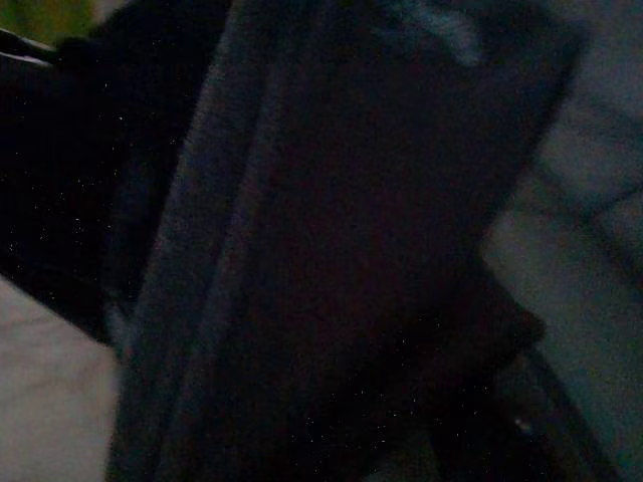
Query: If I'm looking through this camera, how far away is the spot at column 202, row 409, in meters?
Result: 0.068 meters
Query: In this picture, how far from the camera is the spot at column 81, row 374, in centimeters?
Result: 64.9 centimeters
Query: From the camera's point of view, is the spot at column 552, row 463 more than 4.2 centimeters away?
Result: yes
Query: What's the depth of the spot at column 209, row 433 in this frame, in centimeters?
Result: 6.4 centimeters
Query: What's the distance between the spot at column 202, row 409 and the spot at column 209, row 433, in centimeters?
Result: 0.5 centimeters
